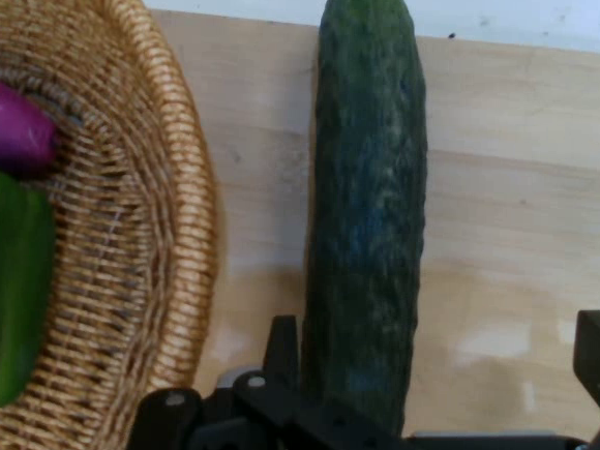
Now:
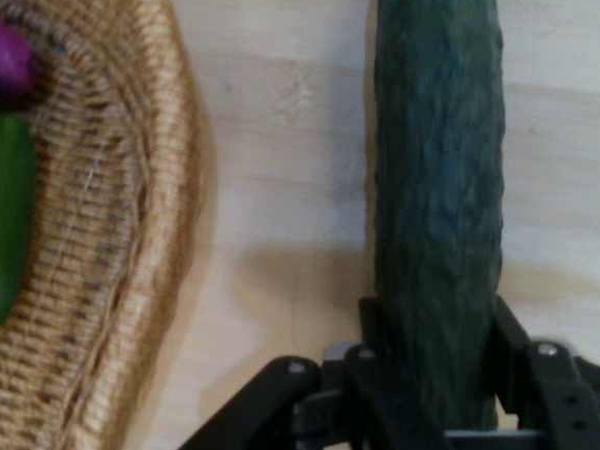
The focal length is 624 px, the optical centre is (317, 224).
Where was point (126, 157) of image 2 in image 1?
[141, 224]
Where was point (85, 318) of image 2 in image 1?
[100, 384]
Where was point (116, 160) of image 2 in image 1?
[131, 227]
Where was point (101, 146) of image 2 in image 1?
[117, 213]
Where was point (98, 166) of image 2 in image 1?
[114, 231]
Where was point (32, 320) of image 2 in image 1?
[48, 385]
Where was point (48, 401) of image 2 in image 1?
out of view
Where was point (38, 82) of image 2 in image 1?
[57, 153]
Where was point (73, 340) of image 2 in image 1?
[89, 406]
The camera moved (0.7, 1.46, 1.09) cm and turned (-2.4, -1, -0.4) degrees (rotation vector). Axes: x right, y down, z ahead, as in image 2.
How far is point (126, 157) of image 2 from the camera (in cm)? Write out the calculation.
In image 1: (141, 224)
Lens distortion: small
With the camera's turn undone = (141, 224) rotated by (2.4, 1, 0.4) degrees = (153, 197)
Shift in y = 197 - 157 = 40 px
Pixels from centre = 197 - 224 = -27 px
Depth = (focal length * move down - pixels from centre * move ahead) / shift = (624 * 1.46 - (-27) * 1.09) / 40 = (911.04 - (-29.43)) / 40 = 940.47 / 40 = 23.5 cm
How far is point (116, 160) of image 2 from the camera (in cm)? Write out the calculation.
In image 1: (131, 227)
Lens distortion: small
With the camera's turn undone = (131, 227) rotated by (2.4, 1, 0.4) degrees = (143, 200)
Shift in y = 200 - 160 = 40 px
Pixels from centre = 200 - 224 = -24 px
Depth = (focal length * move down - pixels from centre * move ahead) / shift = (624 * 1.46 - (-24) * 1.09) / 40 = (911.04 - (-26.16)) / 40 = 937.2 / 40 = 23.4 cm
